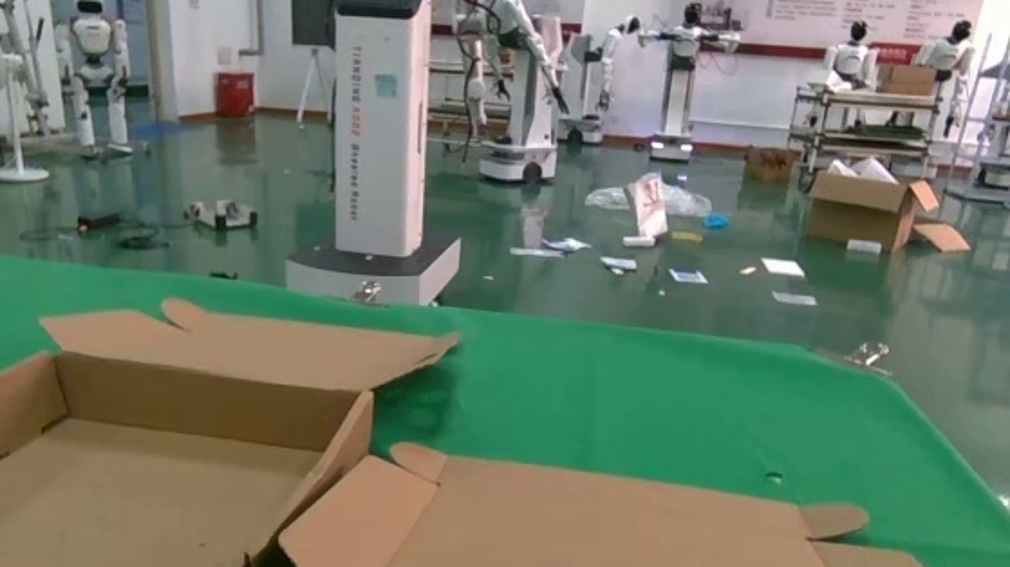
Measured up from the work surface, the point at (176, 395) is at thirty millimetres.
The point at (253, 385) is forty-six millimetres above the work surface.
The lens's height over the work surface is two hundred eighty-six millimetres.
